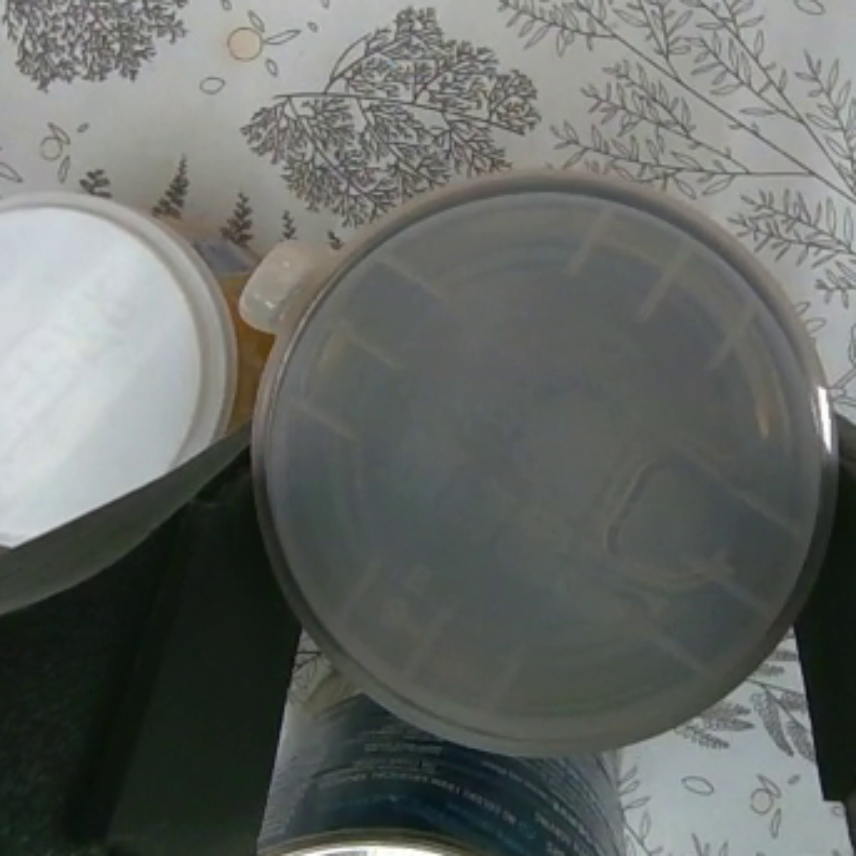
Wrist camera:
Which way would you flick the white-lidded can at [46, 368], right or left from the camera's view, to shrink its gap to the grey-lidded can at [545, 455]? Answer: right
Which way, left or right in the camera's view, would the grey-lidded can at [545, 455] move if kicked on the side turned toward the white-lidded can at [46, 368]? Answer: right
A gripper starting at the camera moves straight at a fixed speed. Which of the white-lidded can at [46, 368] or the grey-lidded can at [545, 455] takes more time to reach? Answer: the white-lidded can
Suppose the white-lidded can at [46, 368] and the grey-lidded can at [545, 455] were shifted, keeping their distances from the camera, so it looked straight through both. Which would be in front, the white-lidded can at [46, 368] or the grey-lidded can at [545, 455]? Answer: the grey-lidded can
